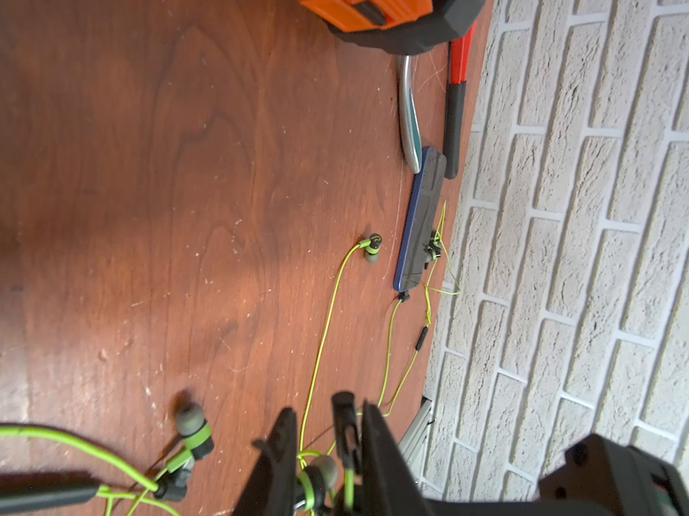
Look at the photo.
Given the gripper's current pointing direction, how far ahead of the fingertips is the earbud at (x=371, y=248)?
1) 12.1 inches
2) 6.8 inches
2)
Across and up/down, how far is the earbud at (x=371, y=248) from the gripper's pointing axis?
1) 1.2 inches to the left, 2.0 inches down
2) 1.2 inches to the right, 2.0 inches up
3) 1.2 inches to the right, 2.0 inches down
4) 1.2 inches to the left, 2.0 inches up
3)
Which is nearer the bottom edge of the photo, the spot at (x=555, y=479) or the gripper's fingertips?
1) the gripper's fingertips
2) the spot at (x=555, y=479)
2)
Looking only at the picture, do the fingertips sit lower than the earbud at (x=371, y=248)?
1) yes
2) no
1)
